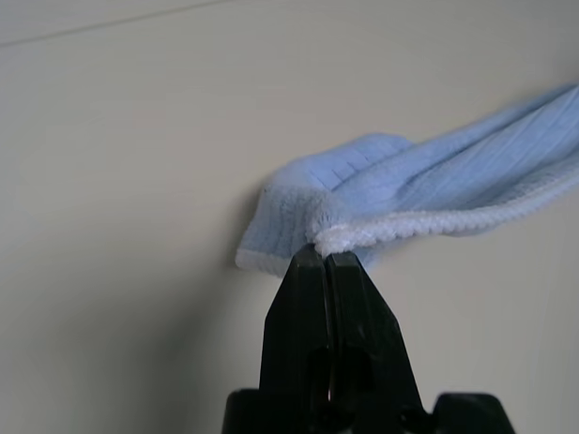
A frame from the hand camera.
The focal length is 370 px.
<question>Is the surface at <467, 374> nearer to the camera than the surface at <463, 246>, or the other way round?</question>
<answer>The surface at <467, 374> sits closer.</answer>
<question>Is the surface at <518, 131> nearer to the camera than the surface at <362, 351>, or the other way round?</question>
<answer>The surface at <362, 351> sits closer.</answer>
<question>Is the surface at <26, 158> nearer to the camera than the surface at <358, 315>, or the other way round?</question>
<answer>The surface at <358, 315> sits closer.</answer>
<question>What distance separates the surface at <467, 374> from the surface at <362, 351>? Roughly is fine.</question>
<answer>Somewhere around 0.23 m.</answer>
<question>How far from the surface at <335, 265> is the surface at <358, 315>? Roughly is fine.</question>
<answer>They're about 0.02 m apart.</answer>
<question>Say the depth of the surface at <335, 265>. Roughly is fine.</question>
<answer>It's about 0.10 m away.</answer>
